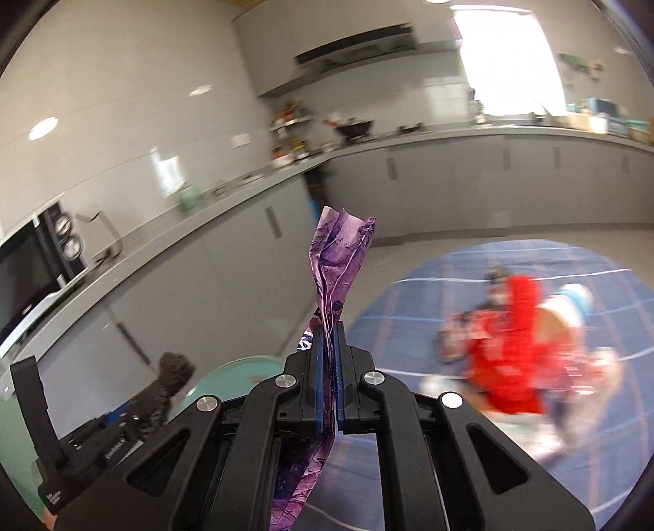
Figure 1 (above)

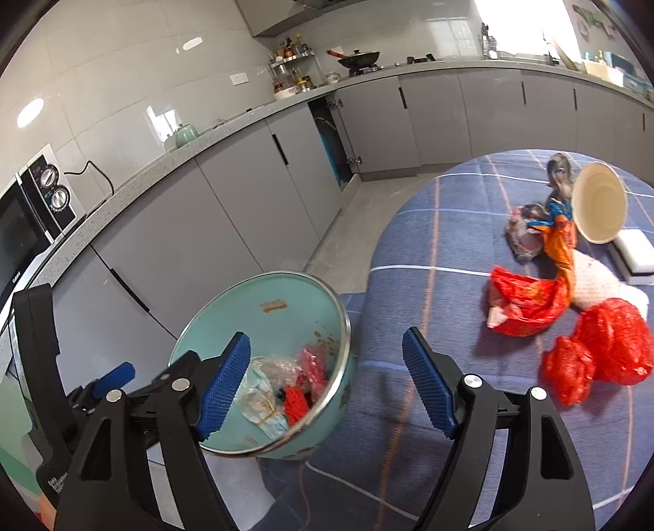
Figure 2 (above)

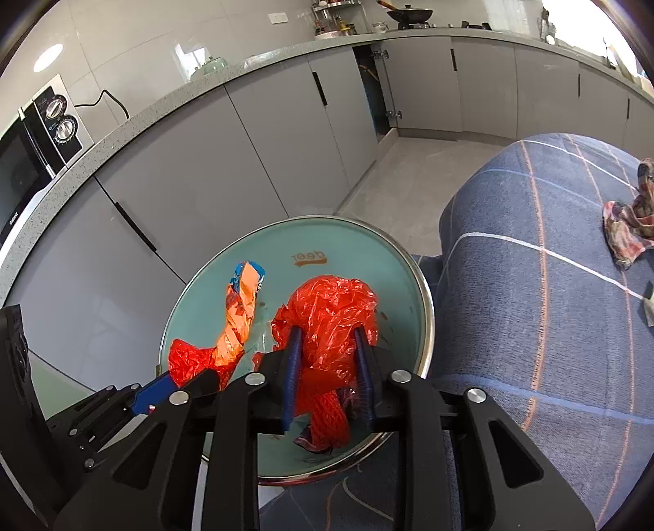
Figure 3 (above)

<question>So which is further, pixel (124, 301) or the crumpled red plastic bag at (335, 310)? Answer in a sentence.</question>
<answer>Pixel (124, 301) is the more distant one.</answer>
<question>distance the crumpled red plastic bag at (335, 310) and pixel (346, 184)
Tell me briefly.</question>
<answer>108.5 centimetres or so.</answer>
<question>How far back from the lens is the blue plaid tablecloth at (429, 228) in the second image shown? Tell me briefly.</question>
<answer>23.7 centimetres or so.</answer>
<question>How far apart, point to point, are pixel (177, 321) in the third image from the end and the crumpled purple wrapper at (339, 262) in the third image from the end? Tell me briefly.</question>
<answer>Close to 73.2 centimetres.</answer>
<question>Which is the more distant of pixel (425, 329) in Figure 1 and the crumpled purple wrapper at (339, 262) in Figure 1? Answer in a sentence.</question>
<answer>Pixel (425, 329) in Figure 1 is the more distant one.</answer>
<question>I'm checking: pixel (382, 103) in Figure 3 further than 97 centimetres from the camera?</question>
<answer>Yes.</answer>
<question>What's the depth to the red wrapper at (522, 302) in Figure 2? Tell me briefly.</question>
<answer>12.2 centimetres, roughly.</answer>
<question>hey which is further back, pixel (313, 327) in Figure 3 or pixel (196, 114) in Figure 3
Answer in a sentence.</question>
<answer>I think pixel (196, 114) in Figure 3.</answer>
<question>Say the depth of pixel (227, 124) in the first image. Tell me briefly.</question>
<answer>153.2 centimetres, roughly.</answer>
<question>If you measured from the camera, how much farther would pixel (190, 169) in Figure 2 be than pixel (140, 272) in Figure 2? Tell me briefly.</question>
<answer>Roughly 10.8 centimetres.</answer>
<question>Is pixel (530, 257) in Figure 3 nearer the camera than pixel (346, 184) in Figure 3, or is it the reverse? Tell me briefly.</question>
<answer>Going with pixel (530, 257) in Figure 3.</answer>
